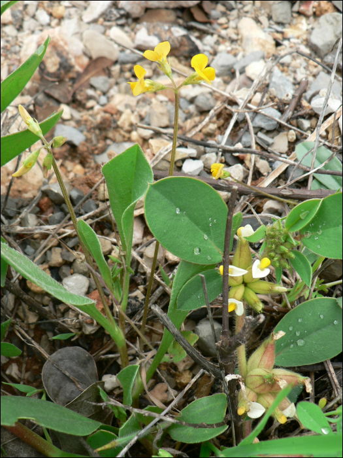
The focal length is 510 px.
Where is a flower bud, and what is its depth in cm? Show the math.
Location: (266, 287)
Endpoints: (247, 285), (286, 290)
Size in pixels = sqrt((286 - 247)^2 + (290 - 285)^2) = 39 px
Physical size: about 1.1 cm
Distance = focal length * physical size / size in pixels = 510 * 1.1 / 39 = 14.4 cm
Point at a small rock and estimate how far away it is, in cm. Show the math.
Location: (207, 336)
Endpoints: (206, 318), (208, 355)
Size in pixels = sqrt((208 - 206)^2 + (355 - 318)^2) = 37 px
Physical size: about 1.3 cm
Distance = focal length * physical size / size in pixels = 510 * 1.3 / 37 = 17.9 cm
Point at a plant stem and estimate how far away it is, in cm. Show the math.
Location: (170, 175)
Endpoints: (142, 332), (172, 79)
Size in pixels = sqrt((172 - 142)^2 + (332 - 79)^2) = 255 px
Physical size: about 7.4 cm
Distance = focal length * physical size / size in pixels = 510 * 7.4 / 255 = 14.8 cm
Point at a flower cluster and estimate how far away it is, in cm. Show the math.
Location: (248, 277)
Endpoints: (244, 227), (251, 307)
Size in pixels = sqrt((251 - 244)^2 + (307 - 227)^2) = 80 px
Physical size: about 2.2 cm
Distance = focal length * physical size / size in pixels = 510 * 2.2 / 80 = 14.0 cm
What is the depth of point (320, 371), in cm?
16.3
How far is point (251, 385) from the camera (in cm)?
13.9
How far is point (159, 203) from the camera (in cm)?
13.6
